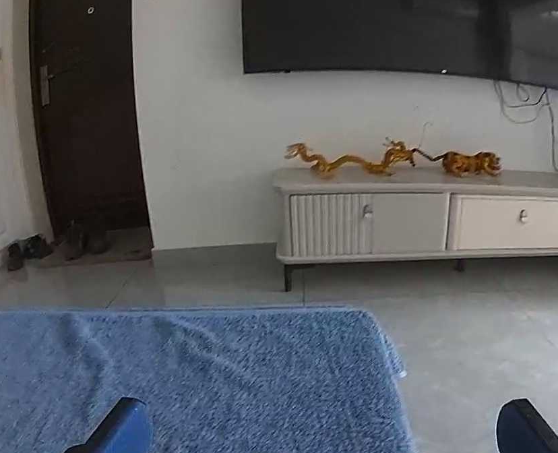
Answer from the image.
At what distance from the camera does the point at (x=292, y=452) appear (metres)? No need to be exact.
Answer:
0.28 m
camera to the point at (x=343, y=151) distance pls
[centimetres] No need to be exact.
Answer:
163 cm
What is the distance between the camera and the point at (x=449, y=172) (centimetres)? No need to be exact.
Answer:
153 cm
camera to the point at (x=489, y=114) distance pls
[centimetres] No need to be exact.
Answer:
157 cm
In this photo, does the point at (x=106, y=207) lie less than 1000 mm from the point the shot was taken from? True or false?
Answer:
false
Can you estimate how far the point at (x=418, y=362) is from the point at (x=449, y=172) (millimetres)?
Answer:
801 mm
